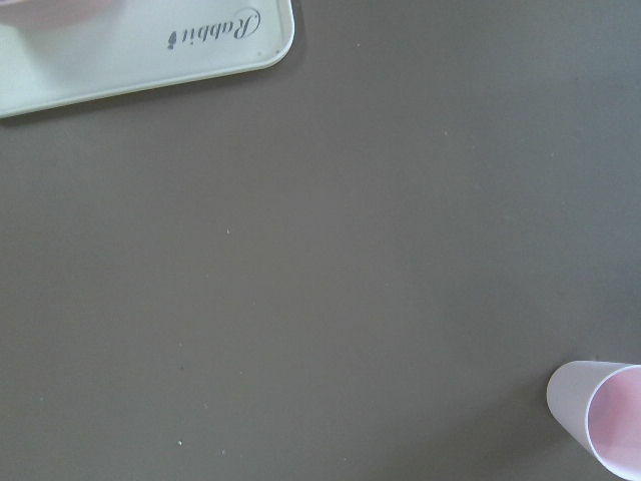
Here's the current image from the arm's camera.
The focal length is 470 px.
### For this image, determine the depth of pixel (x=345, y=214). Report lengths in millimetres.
Approx. 410 millimeters

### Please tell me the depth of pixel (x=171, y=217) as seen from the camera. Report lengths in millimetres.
Approx. 414 millimeters

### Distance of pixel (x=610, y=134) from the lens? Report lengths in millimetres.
Approx. 411 millimeters

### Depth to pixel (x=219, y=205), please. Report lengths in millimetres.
Approx. 414 millimeters

